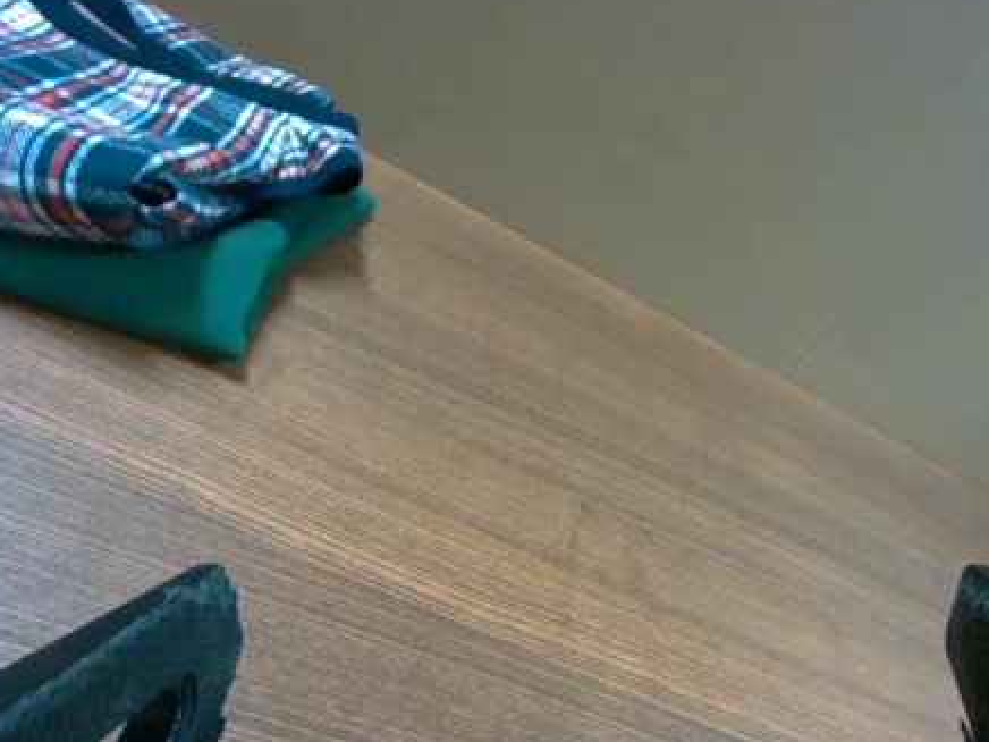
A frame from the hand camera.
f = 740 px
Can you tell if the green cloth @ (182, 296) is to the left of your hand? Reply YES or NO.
YES.
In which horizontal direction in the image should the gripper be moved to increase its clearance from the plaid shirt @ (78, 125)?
right
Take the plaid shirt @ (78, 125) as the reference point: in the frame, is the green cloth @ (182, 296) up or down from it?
down
